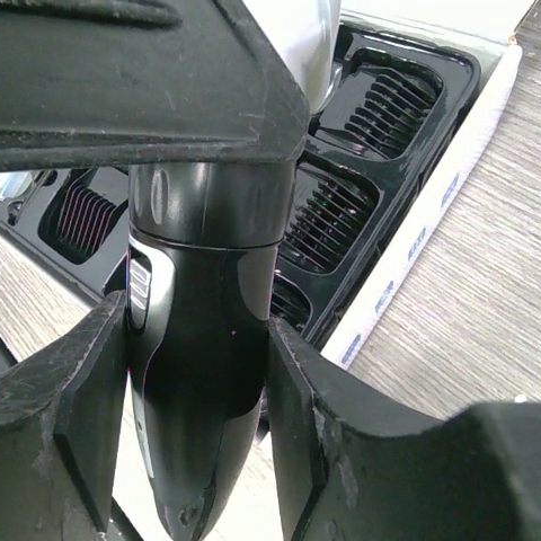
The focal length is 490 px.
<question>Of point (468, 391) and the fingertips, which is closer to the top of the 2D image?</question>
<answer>the fingertips</answer>
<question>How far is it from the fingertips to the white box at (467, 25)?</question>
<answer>187 millimetres</answer>
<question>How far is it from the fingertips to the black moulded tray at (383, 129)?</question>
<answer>147 millimetres</answer>
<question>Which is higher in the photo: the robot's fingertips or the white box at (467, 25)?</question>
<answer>the white box at (467, 25)</answer>
